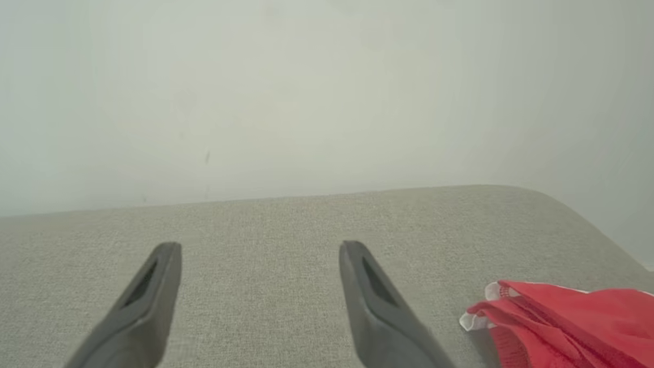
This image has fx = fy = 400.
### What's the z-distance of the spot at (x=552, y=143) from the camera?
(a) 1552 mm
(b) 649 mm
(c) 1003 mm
b

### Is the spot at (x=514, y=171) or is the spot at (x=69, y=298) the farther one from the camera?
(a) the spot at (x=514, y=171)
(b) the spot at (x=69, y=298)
a

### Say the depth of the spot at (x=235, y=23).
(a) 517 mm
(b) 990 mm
a

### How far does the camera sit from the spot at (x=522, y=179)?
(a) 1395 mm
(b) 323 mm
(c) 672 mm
c

